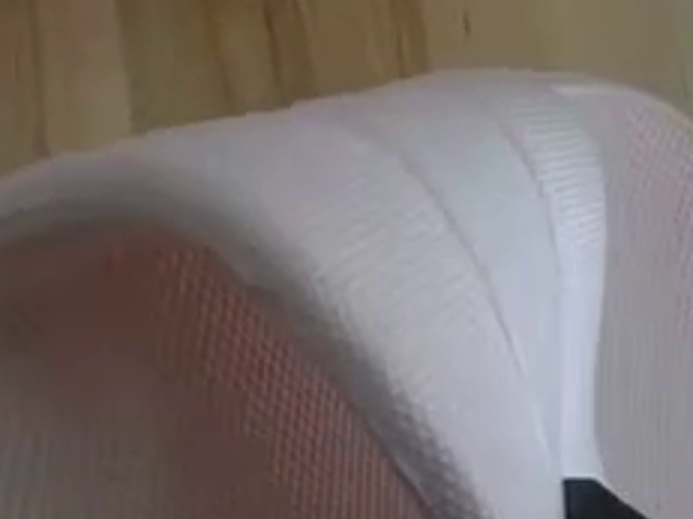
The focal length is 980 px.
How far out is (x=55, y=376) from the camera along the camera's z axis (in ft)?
0.390

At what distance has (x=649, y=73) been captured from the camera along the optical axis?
205 millimetres

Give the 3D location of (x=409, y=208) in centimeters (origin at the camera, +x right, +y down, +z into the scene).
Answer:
(0.6, -0.5, 9.2)

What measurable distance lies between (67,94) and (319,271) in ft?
0.242

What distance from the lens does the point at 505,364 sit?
0.292 ft

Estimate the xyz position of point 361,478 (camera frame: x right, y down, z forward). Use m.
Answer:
(0.002, 0.029, 0.126)

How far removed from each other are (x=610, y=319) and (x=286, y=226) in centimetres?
7.8

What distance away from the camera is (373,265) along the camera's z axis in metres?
0.082

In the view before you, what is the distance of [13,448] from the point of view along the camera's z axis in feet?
0.378

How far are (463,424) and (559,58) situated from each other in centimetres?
13.0

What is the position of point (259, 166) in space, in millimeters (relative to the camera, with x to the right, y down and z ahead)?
(-7, -8, 86)

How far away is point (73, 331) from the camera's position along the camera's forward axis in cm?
12.0

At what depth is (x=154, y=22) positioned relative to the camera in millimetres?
147

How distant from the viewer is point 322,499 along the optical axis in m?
0.125

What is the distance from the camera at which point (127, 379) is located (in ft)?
0.398

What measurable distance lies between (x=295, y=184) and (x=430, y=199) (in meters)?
0.016
